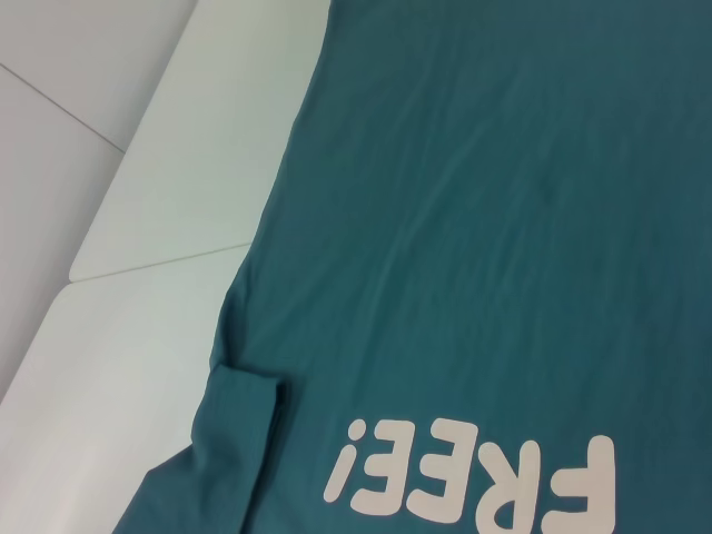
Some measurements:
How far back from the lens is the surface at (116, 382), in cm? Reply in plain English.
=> Roughly 64.0 cm from the viewpoint.
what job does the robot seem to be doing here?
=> probably folding or flattening laundry
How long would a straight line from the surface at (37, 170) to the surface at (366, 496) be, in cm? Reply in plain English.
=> Estimated: 70.2 cm.
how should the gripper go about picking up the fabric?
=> pinch it gently by an edge and lift slowly so it doesn't bunch up.
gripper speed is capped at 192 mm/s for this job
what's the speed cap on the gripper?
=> it's capped at 192 mm/s.
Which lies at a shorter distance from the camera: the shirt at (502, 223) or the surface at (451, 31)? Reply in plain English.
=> the shirt at (502, 223)
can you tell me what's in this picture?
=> a dark teal garment with pale upside-down lettering that reads "free!" is spread out over a white surface with thin seams.
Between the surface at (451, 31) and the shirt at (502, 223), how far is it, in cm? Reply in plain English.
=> The distance is about 22.0 cm.
